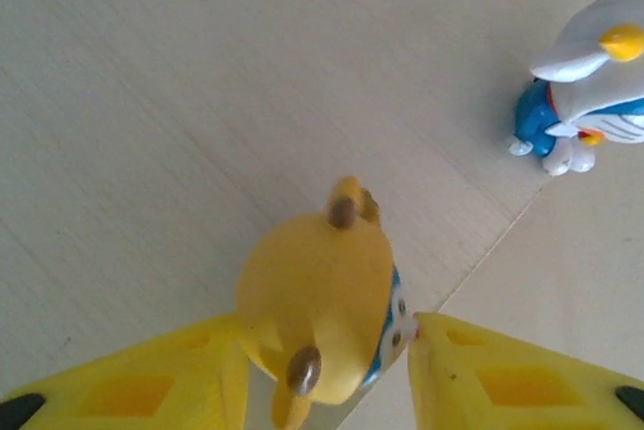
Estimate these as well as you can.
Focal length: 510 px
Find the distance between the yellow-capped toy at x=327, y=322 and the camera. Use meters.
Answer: 0.079 m
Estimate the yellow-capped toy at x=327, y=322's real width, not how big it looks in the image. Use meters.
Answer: 0.029 m
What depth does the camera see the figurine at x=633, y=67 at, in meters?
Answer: 0.086 m
